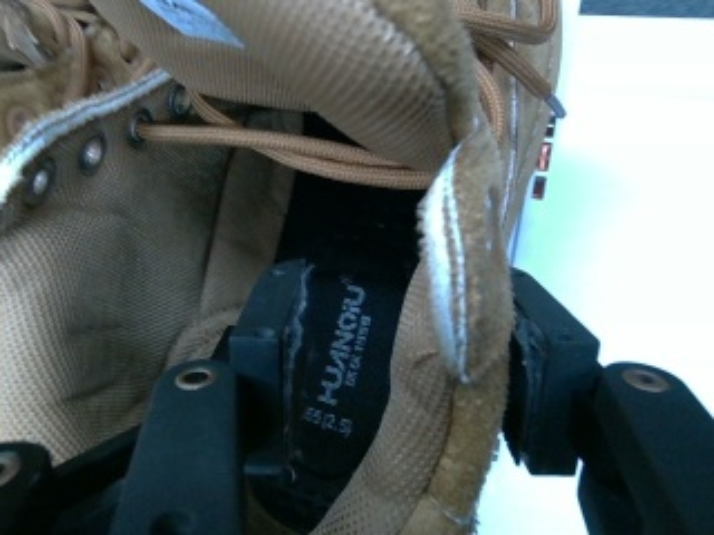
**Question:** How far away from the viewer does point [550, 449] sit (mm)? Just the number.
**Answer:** 76

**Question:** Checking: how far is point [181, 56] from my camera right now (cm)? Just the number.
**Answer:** 10.1

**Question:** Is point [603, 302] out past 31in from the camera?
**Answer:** Nope.

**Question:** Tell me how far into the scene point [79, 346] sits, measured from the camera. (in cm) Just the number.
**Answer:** 9.8

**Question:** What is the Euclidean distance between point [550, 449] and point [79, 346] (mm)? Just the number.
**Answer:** 91

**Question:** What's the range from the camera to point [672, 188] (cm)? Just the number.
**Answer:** 34.7

